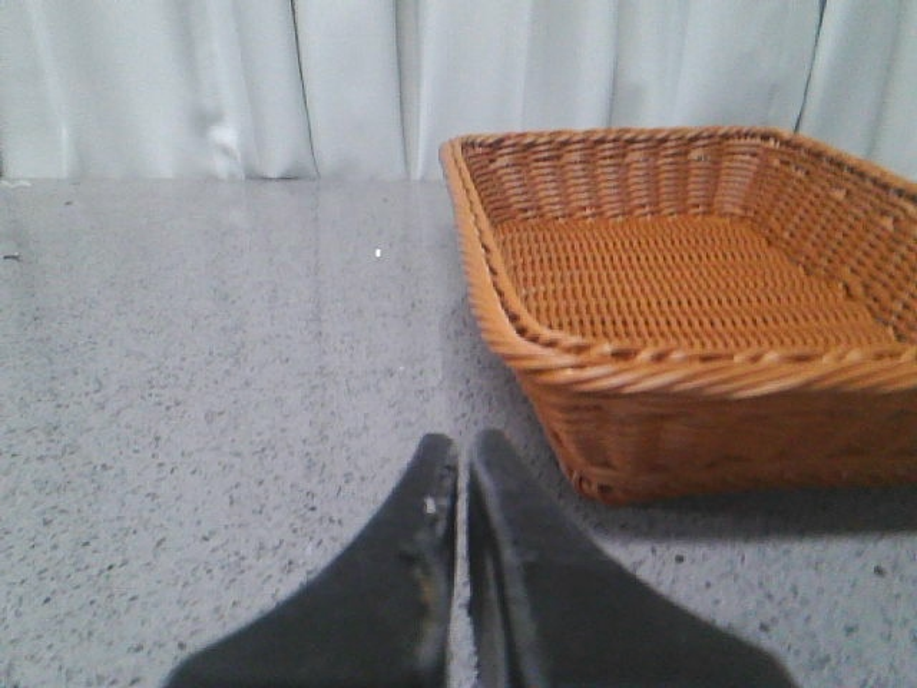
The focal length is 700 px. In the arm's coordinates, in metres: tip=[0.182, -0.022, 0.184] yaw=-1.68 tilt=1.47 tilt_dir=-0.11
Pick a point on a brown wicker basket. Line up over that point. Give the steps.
Brown wicker basket: at (688, 373)
Spot straight below the gripper: below the picture
Offset right in the picture ≈ 0.062 m
Offset up in the picture ≈ 0.073 m
Picture right, in the arm's axes = (cos(yaw), sin(yaw)) = (cos(-1.68), sin(-1.68)) = (-0.109, -0.994)
Picture up, in the arm's axes = (-sin(yaw), cos(yaw)) = (0.994, -0.109)
Move = offset right · picture right + offset up · picture up = 0.062 · (-0.109, -0.994) + 0.073 · (0.994, -0.109) = (0.066, -0.070) m
New position = tip + move = (0.182, -0.022) + (0.066, -0.070) = (0.248, -0.092) m
Length of the move = √(0.066² + (-0.070)²) = 0.096 m
Lined up before moving (within 0.02 m)? 0.096 ≥ 0.02, so no
